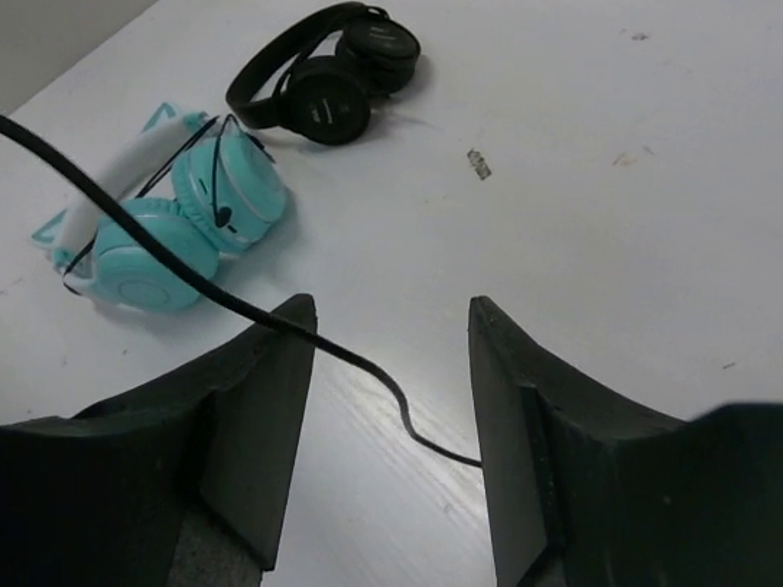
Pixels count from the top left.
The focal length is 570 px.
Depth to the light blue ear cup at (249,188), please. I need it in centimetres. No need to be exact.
38
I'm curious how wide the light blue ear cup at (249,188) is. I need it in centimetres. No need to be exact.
7
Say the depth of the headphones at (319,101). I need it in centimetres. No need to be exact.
43
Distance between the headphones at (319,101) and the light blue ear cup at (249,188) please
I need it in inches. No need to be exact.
4
